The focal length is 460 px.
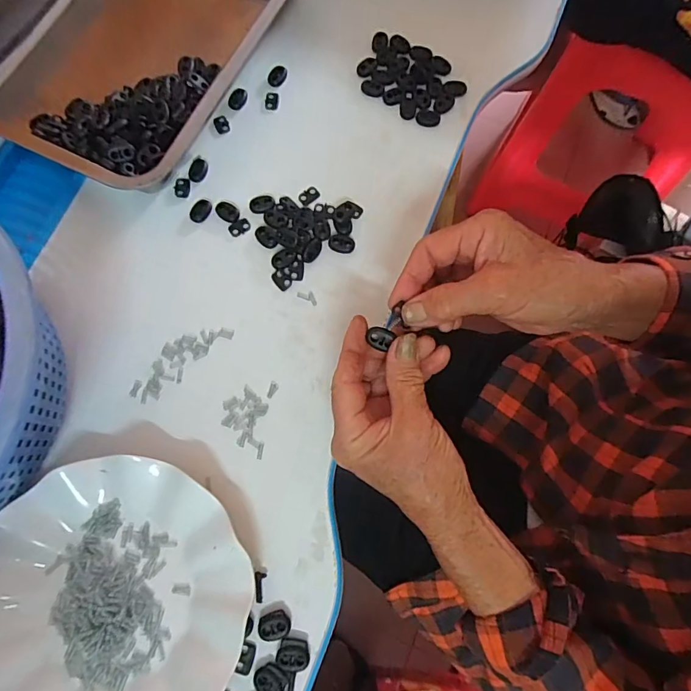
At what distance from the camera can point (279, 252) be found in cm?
37.9

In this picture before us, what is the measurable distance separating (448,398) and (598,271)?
0.878ft

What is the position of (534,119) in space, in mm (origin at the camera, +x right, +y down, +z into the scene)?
(340, -409, 832)

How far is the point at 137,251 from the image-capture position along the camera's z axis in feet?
1.273

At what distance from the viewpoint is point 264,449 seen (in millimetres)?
342

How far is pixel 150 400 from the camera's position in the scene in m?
0.352

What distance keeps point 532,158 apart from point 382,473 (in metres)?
0.828

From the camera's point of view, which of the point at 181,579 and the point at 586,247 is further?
the point at 586,247

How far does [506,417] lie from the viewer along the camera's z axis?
0.437 metres

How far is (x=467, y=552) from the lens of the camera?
28.2 cm

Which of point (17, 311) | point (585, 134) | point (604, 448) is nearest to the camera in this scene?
point (17, 311)

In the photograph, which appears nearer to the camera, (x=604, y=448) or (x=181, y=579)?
(x=181, y=579)

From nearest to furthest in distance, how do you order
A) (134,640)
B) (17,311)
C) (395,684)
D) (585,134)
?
(17,311) → (134,640) → (395,684) → (585,134)

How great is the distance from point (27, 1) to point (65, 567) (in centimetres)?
50.2

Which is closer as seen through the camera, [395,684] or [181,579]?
[181,579]

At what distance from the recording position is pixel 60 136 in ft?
1.249

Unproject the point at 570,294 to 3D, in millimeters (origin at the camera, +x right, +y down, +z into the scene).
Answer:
(131, -30, 269)

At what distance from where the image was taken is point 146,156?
1.202 feet

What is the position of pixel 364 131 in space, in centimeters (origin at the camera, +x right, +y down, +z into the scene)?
(1.7, -19.5, 41.9)

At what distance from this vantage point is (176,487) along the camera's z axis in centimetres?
32.1

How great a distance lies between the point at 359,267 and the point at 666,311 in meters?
0.218

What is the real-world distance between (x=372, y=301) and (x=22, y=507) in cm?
28.9

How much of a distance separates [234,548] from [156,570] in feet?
0.205
